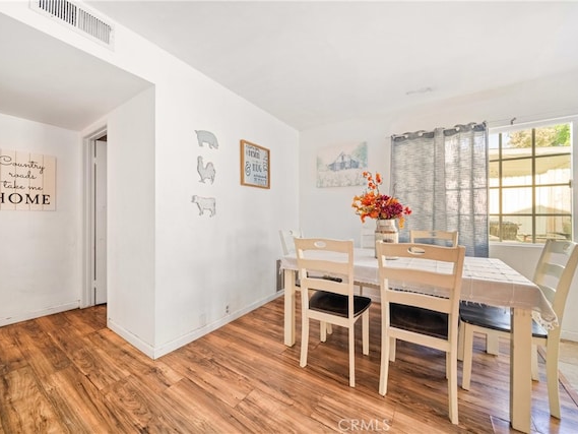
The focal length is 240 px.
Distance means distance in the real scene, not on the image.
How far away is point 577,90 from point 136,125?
3.99m

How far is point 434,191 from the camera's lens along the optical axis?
281 centimetres

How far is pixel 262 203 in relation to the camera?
3.04m

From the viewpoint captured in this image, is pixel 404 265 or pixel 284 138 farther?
pixel 284 138

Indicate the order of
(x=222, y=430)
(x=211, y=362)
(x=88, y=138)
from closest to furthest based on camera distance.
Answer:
1. (x=222, y=430)
2. (x=211, y=362)
3. (x=88, y=138)

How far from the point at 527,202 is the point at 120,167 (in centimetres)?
404

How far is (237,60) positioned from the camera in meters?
2.07

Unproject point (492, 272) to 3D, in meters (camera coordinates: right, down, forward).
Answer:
(1.25, 0.34, 1.56)

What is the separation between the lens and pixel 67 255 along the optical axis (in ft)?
9.22

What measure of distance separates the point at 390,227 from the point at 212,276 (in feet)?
5.55

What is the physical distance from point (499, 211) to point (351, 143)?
1817 millimetres

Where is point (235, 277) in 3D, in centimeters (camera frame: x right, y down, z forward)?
(-60, 67, 262)

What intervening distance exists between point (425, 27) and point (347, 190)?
194 cm

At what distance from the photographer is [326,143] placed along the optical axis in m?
3.61

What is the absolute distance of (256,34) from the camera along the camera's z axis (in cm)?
177

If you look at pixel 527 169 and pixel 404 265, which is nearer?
pixel 404 265

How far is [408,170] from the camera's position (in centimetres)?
296

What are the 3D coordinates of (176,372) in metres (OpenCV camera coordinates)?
(-0.82, 1.12, 1.71)

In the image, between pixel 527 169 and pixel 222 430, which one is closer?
pixel 222 430

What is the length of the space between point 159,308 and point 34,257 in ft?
6.38

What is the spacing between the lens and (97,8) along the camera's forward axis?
1.49 m

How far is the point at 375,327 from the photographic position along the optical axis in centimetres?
246

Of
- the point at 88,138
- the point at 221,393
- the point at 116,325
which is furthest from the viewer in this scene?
the point at 88,138
